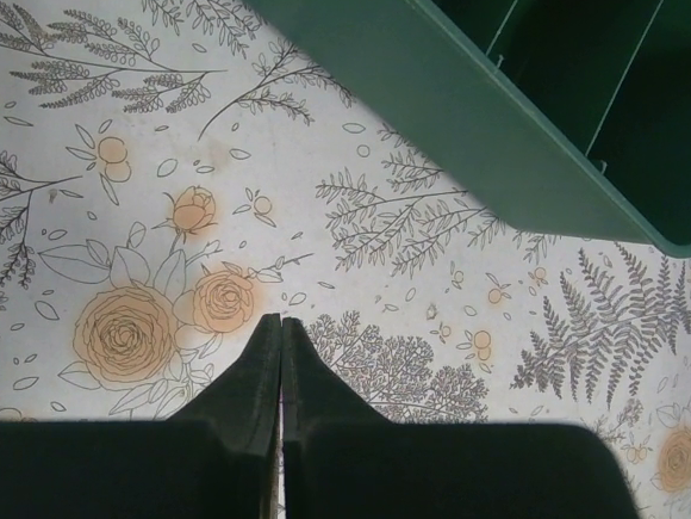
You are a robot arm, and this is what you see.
I'm trying to figure out how much farther back the surface at <490, 185> is than the surface at <138, 406>. Any idea? (Unit: inches)
Answer: 1.8 inches
Where along the depth axis is the surface at <181, 125>, counting from the camera? (Unit: inches)
Answer: 7.8 inches
whats closer to the camera the surface at <306, 418> or the surface at <210, 300>
Answer: the surface at <306, 418>
How far from the camera would you say the surface at <652, 232> is? (Unit: inches)
Answer: 7.9 inches
In this picture, how far from the camera is the surface at <416, 273>? (Unit: inches)
Answer: 10.1 inches
